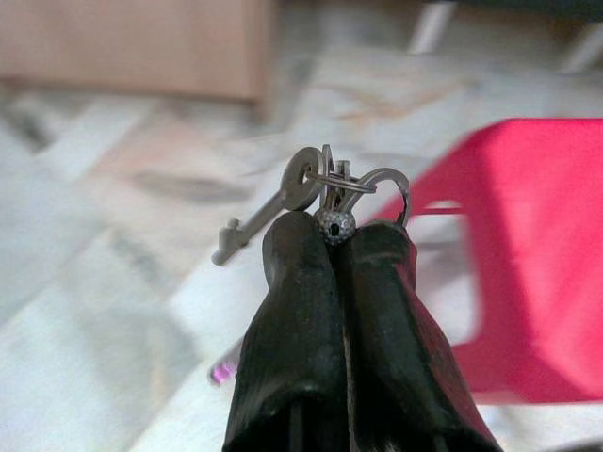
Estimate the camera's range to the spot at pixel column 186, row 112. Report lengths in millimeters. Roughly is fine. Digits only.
864

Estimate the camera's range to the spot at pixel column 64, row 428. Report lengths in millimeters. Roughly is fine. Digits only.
634

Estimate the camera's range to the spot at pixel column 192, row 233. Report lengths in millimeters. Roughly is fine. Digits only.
777

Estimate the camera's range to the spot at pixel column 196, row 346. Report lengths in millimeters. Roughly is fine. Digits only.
692

